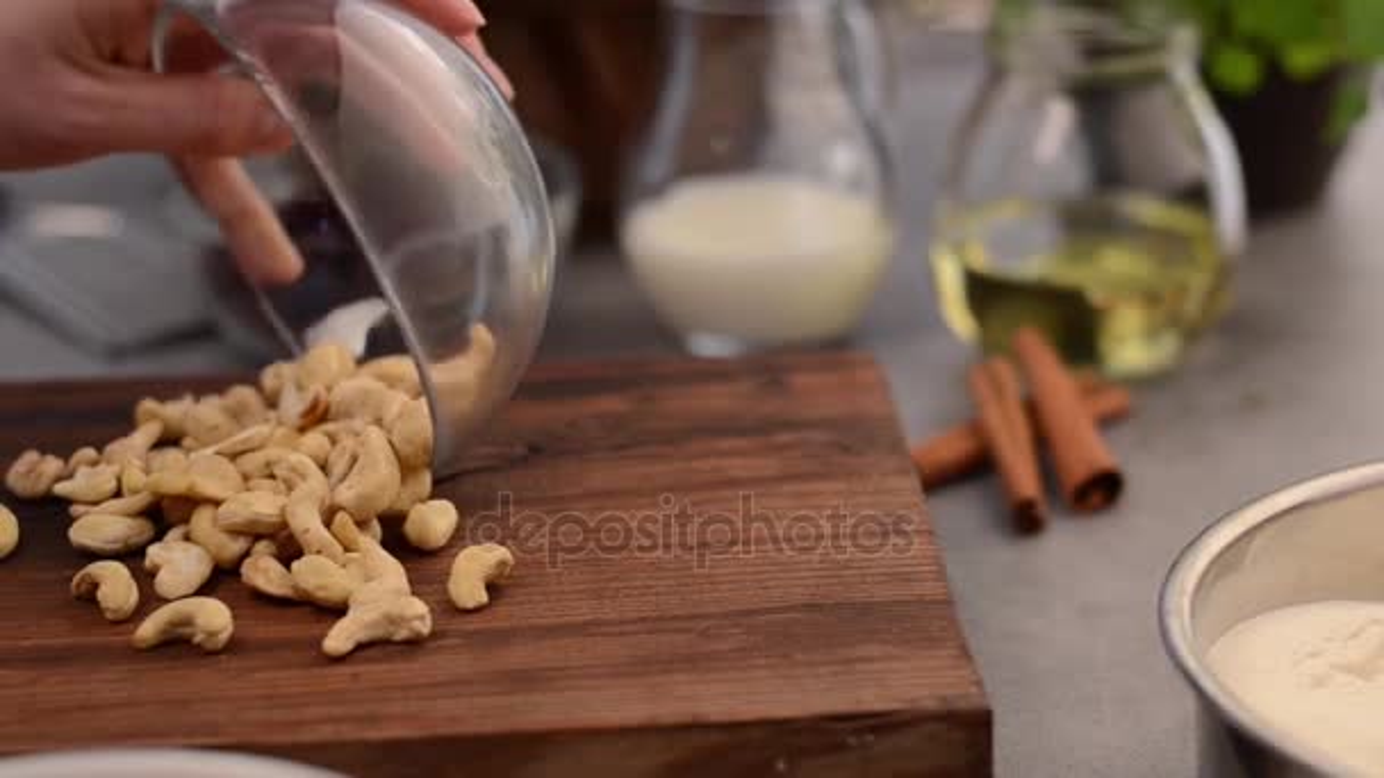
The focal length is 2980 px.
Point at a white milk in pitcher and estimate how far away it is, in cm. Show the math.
Location: (759, 258)
Edge pixels: (624, 251), (886, 260)
Size in pixels = √((886 − 624)² + (260 − 251)²) = 262 px
Actual size ≈ 9.0 cm
Distance = focal length × actual size / size in pixels = 2980 × 9.0 / 262 = 102.4 cm
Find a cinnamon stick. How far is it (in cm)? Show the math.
Location: (975, 451)
Edge pixels: (918, 467), (1127, 390)
Size in pixels = √((1127 − 918)² + (467 − 390)²) = 223 px
Actual size ≈ 7.2 cm
Distance = focal length × actual size / size in pixels = 2980 × 7.2 / 223 = 96.2 cm
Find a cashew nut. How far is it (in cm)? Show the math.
Location: (379, 624)
Edge pixels: (322, 642), (429, 610)
Size in pixels = √((429 − 322)² + (642 − 610)²) = 112 px
Actual size ≈ 2.8 cm
Distance = focal length × actual size / size in pixels = 2980 × 2.8 / 112 = 74.5 cm
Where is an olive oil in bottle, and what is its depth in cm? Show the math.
Location: (1082, 278)
Edge pixels: (934, 265), (1225, 290)
Size in pixels = √((1225 − 934)² + (290 − 265)²) = 292 px
Actual size ≈ 10.0 cm
Distance = focal length × actual size / size in pixels = 2980 × 10.0 / 292 = 102.1 cm
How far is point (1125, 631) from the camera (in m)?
0.860
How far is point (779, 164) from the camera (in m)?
1.045
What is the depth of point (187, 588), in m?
0.769
